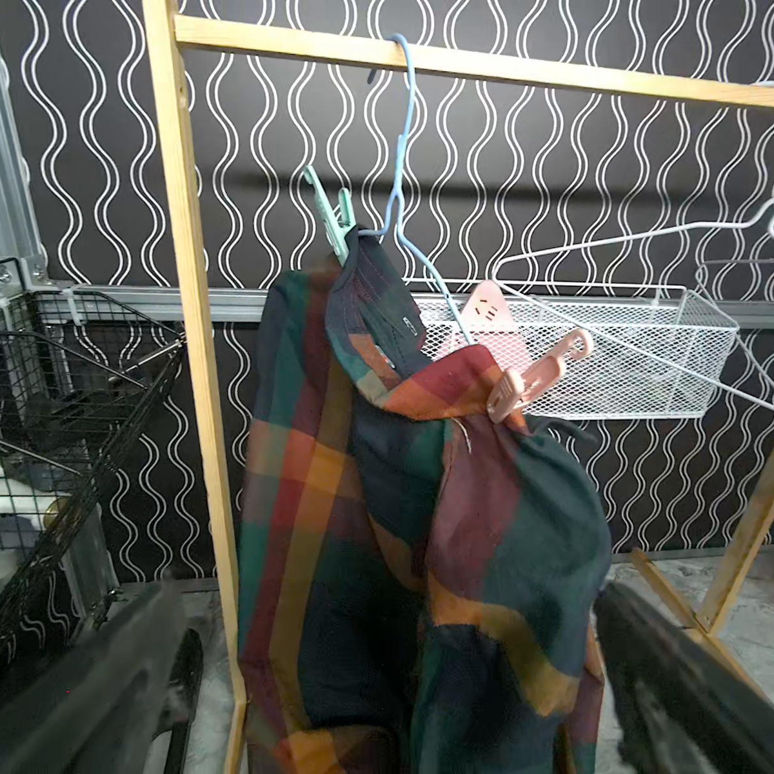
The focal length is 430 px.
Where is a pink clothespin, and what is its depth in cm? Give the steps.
Pixel: (518, 388)
Edge pixels: (487, 406), (591, 339)
Span in pixels = sqrt((591 - 487)**2 + (406 - 339)**2) = 124 px
Physical span ~ 6.4 cm
Distance = focal length * physical span / span in pixels = 430 * 6.4 / 124 = 22.2 cm
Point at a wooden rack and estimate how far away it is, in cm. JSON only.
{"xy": [174, 30], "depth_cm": 23.8}
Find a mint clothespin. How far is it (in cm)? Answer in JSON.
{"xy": [337, 227], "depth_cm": 33.7}
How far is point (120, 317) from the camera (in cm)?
48.1
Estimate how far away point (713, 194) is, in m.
0.552
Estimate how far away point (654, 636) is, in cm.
7.6
